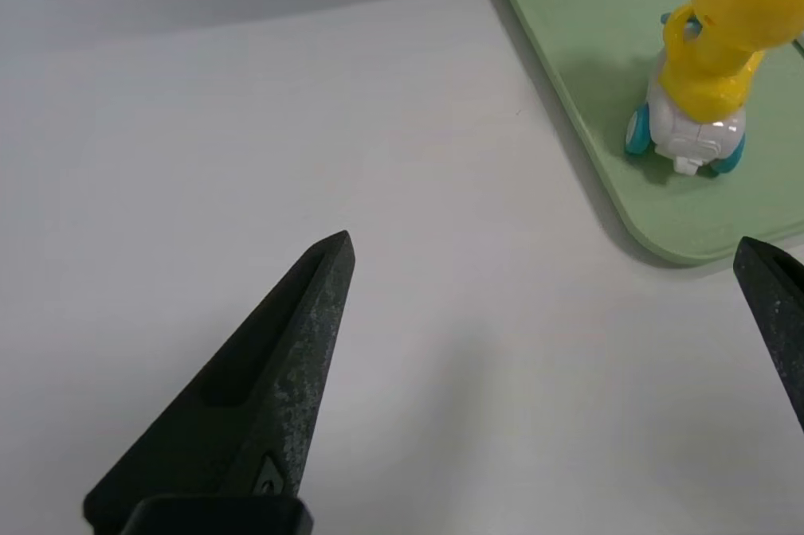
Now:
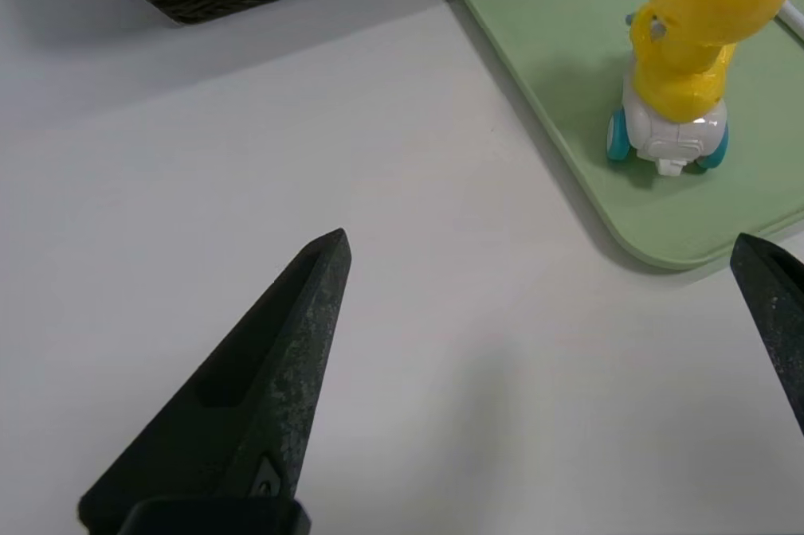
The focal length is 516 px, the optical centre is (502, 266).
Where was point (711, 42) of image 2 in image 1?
[744, 46]
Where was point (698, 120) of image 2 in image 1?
[718, 123]
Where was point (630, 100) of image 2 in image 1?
[656, 96]
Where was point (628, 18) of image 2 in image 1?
[663, 17]
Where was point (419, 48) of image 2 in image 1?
[452, 24]
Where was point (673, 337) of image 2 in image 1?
[673, 328]
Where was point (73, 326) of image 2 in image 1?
[75, 247]
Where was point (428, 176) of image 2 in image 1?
[449, 146]
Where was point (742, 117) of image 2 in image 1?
[756, 130]
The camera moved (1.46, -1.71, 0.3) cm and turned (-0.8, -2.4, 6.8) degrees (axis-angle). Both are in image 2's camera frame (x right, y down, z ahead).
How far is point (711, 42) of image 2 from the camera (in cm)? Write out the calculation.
Same point in image 1: (744, 46)
Lens distortion: small
Corrected for the turn = (744, 46) rotated by (0.8, 2.4, -6.8) degrees = (743, 4)
Disparity in y = 4 − 42 = -38 px
Pixels from centre = 4 − 266 = -262 px
Depth = (focal length × move down − pixels from centre × move ahead) ÷ disparity = (516 × (-1.71) − (-262) × 0.3) ÷ (-38) = (-882.36 − (-78.6)) ÷ (-38) = -803.76 ÷ (-38) = 21.2 cm
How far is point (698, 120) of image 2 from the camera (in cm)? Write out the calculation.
Same point in image 1: (718, 123)
Lens distortion: small
Corrected for the turn = (718, 123) rotated by (0.8, 2.4, -6.8) degrees = (725, 86)
Disparity in y = 86 − 120 = -34 px
Pixels from centre = 86 − 266 = -180 px
Depth = (focal length × move down − pixels from centre × move ahead) ÷ disparity = (516 × (-1.71) − (-180) × 0.3) ÷ (-34) = (-882.36 − (-54)) ÷ (-34) = -828.36 ÷ (-34) = 24.4 cm
